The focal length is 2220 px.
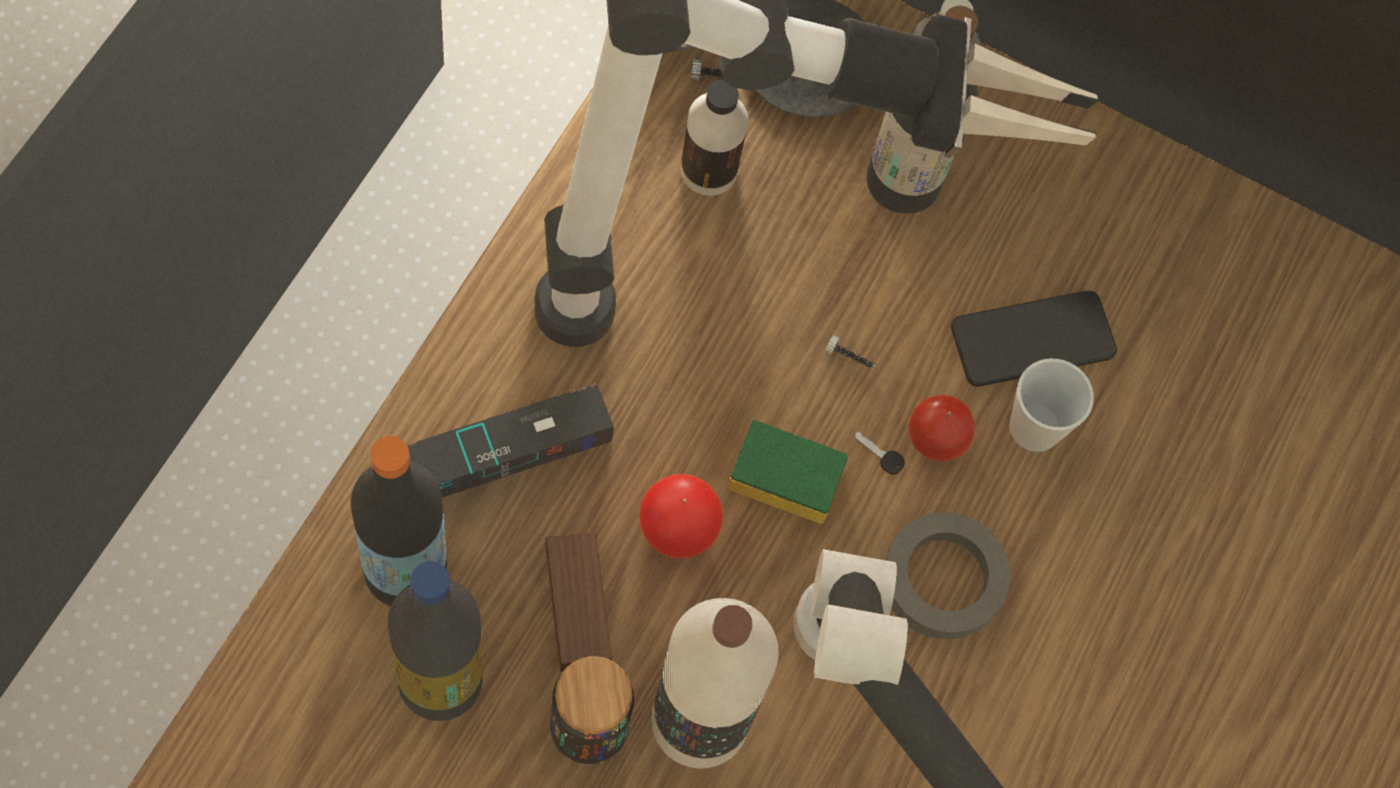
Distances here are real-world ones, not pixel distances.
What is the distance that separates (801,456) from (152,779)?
2.129 ft

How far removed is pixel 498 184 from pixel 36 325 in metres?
0.862

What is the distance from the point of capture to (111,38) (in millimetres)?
2050

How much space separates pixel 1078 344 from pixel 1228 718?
38.5 centimetres

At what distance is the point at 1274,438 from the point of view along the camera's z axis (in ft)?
7.044

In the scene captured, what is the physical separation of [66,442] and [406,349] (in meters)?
0.533

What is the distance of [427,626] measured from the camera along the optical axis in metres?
1.769

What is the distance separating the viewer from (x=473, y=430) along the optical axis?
6.694 ft

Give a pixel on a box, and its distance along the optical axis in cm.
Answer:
(515, 440), 204.0 cm

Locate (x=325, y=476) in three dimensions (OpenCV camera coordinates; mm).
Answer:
(-464, 102, 2744)

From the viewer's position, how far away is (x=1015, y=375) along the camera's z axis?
7.023 ft

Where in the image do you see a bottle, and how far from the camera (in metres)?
[436, 644], 1.785 metres

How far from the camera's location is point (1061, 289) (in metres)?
2.189

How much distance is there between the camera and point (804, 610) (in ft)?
6.581

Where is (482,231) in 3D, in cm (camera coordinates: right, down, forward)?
(-28.3, -21.2, 288.8)

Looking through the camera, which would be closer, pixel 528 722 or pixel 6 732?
pixel 528 722

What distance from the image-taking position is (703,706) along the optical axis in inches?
70.16

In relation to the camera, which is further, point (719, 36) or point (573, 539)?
point (573, 539)
